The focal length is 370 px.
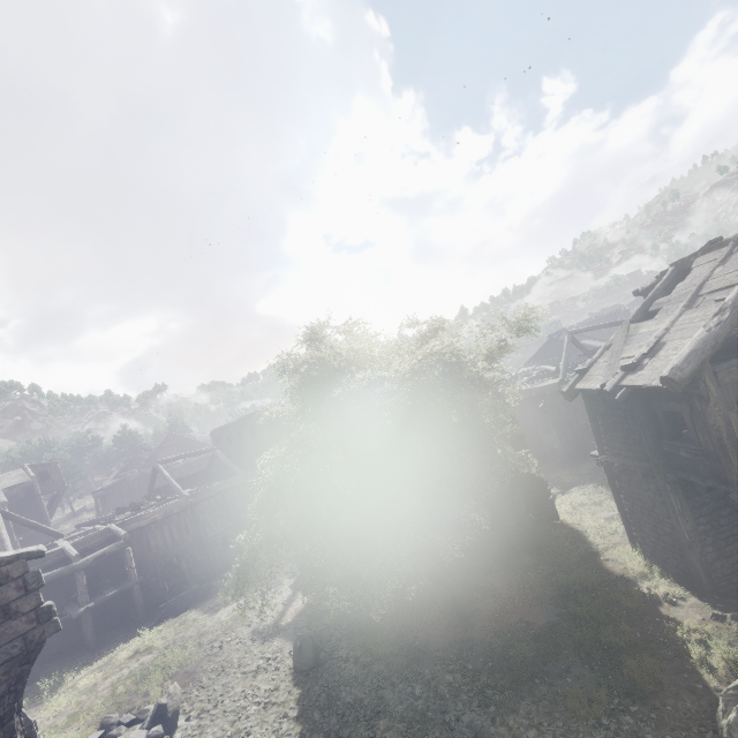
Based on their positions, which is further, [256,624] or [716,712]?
[256,624]

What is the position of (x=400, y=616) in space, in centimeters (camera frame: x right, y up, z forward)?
(122, -949, 1416)

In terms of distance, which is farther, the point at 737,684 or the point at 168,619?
the point at 168,619

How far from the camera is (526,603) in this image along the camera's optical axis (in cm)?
1284

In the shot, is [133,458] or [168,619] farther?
[133,458]

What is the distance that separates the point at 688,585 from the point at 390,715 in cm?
983

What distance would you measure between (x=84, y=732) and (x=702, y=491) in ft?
66.8

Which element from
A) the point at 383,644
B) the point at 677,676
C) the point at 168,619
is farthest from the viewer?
the point at 168,619

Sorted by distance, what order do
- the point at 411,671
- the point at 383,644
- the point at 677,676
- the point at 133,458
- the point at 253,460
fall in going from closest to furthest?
1. the point at 677,676
2. the point at 411,671
3. the point at 383,644
4. the point at 253,460
5. the point at 133,458

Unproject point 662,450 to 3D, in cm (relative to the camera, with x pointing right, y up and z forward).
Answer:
(875, -243, 1101)

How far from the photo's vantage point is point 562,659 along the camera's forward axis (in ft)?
33.2

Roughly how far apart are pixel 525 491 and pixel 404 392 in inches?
547

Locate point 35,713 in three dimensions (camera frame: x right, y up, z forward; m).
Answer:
(-13.01, -13.42, 14.38)

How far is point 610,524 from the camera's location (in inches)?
679

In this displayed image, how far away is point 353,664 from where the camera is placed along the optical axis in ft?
40.0

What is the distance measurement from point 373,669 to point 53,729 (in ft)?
38.7

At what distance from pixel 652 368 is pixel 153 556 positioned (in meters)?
28.4

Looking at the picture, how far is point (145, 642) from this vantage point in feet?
57.5

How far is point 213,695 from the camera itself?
12500 mm

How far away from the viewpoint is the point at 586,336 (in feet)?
147

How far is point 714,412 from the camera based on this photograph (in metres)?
8.99

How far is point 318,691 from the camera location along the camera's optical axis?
11.4m

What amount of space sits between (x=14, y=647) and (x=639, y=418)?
17577 mm
